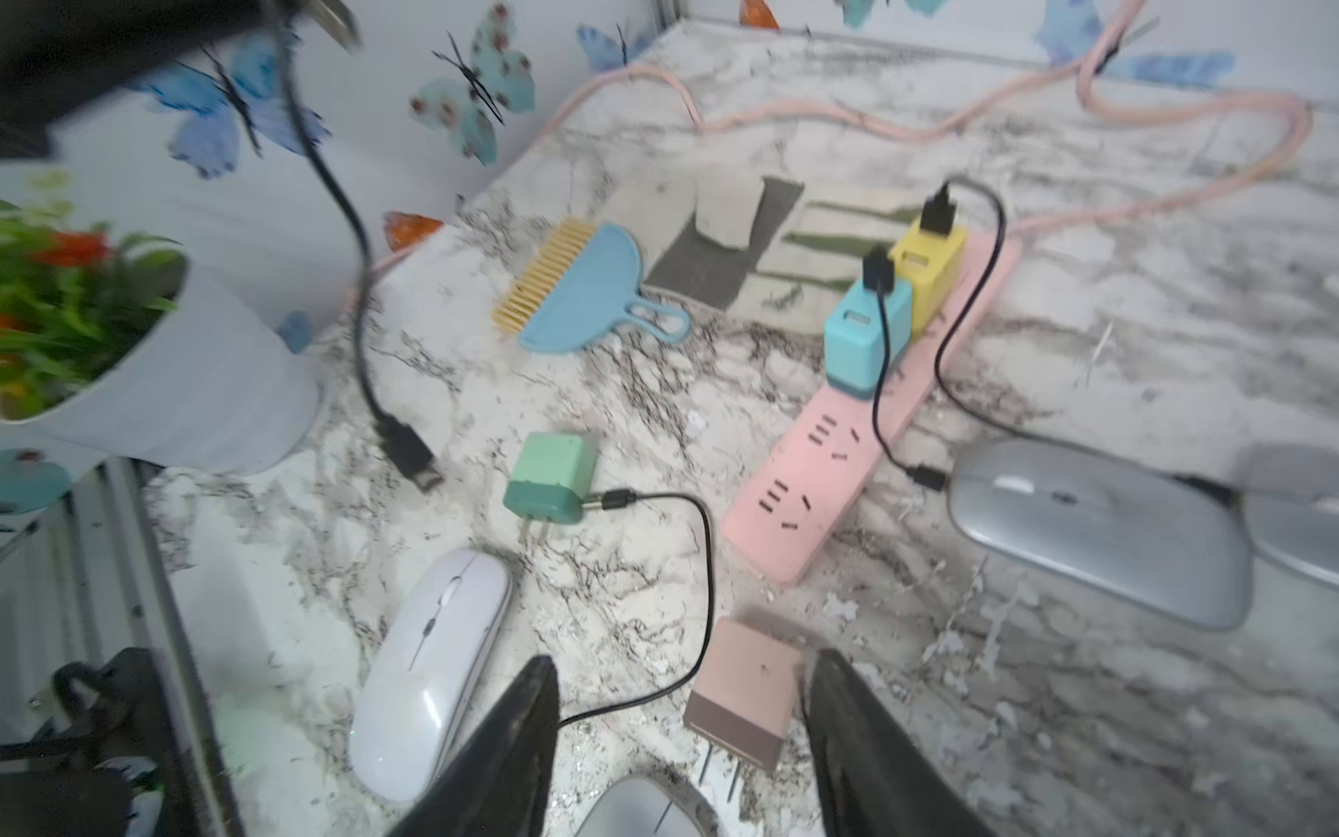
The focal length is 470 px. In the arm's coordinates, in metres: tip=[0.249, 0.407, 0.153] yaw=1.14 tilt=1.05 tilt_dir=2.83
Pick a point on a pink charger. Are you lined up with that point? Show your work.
Pink charger: pixel (744, 688)
Where the gripper would land if lowered straight down: (737, 712)
Error right in the image: about 0.004 m
Error up in the image: about 0.008 m
Image right, in the arm's axes = (cos(yaw), sin(yaw)) = (cos(1.14), sin(1.14)) = (0.418, 0.909)
Image up, in the arm's axes = (-sin(yaw), cos(yaw)) = (-0.909, 0.418)
Move = error right * image right + error up * image up = 0.004 * (0.418, 0.909) + 0.008 * (-0.909, 0.418) = (-0.006, 0.007) m
Goal = tip + move = (0.249, 0.407) + (-0.006, 0.007) = (0.243, 0.414) m
Distance to move = sqrt((-0.006)^2 + 0.007^2) = 0.009 m
Lined up (within 0.02 m)? 0.009 < 0.02, so yes
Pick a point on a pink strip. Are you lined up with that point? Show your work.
Pink strip: pixel (817, 493)
Where the gripper would land if lowered straight down: (737, 712)
Error right in the image: about 0.046 m
Error up in the image: about 0.086 m
Image right, in the arm's axes = (cos(yaw), sin(yaw)) = (cos(1.14), sin(1.14)) = (0.418, 0.909)
Image up, in the arm's axes = (-sin(yaw), cos(yaw)) = (-0.909, 0.418)
Move = error right * image right + error up * image up = 0.046 * (0.418, 0.909) + 0.086 * (-0.909, 0.418) = (-0.059, 0.078) m
Goal = tip + move = (0.249, 0.407) + (-0.059, 0.078) = (0.190, 0.485) m
Distance to move = sqrt((-0.059)^2 + 0.078^2) = 0.098 m
Lined up (within 0.02 m)? 0.098 >= 0.02, so no
